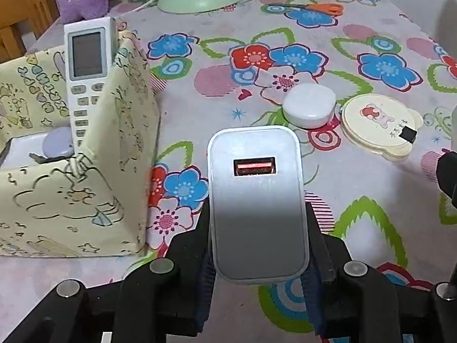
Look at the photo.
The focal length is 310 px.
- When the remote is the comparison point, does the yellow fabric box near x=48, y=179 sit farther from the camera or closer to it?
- Closer
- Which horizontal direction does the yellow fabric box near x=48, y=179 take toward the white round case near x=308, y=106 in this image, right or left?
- Right
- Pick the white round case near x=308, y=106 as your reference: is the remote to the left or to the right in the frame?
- Left
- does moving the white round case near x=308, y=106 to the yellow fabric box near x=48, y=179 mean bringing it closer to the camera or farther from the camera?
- Closer
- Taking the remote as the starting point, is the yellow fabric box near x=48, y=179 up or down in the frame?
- Down
